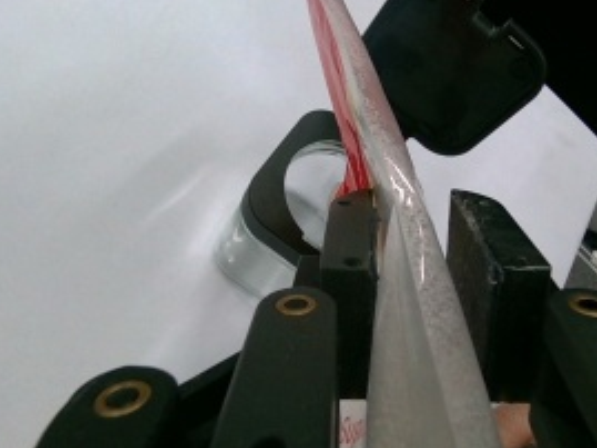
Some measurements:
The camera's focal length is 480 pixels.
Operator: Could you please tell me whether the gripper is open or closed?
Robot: It is partly open.
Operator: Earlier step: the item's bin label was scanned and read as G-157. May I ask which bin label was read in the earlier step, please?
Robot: The bin label was read as G-157.
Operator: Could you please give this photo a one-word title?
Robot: Gripper
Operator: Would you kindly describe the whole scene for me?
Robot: A black gripper is seen from above, with a shiny plastic package marked in red and white between its jaws. Behind it, a clear container with a black rim and a black flap-like piece rest on or above a white surface.
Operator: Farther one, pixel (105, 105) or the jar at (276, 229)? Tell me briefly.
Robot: Probably pixel (105, 105).
